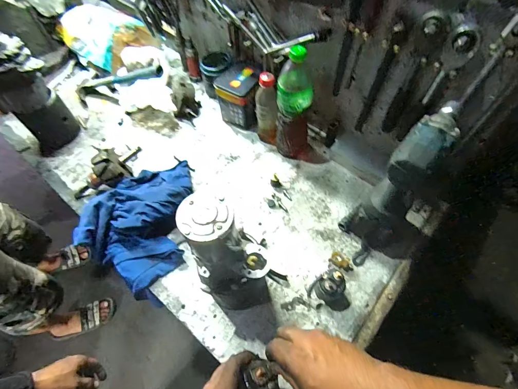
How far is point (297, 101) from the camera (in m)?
0.627
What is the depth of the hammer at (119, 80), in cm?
84.7
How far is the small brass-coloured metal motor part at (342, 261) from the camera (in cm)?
60.2
